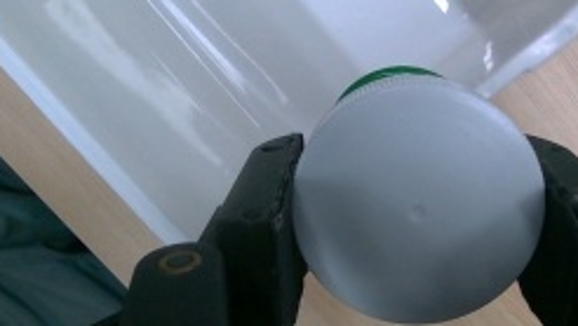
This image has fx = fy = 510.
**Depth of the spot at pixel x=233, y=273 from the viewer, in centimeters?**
7.7

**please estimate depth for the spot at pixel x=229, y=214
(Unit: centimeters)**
7.7

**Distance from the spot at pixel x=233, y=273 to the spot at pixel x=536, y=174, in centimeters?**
5.1

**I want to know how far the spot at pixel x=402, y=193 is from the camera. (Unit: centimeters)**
8.1

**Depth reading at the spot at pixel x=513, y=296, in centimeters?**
28.7

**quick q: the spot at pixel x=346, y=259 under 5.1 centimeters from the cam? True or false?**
false

